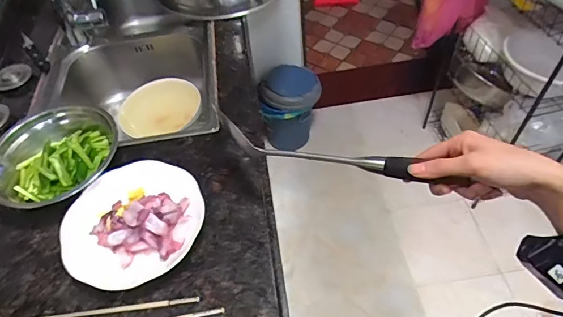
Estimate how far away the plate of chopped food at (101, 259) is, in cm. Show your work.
Opposite edges: (60, 222), (203, 222)
True span: about 21.9 cm
Apparent span = 203 - 60 = 143 px
Focal length: about 400 px
Depth = focal length * true span / apparent span = 400 * 21.9 / 143 = 61.3 cm
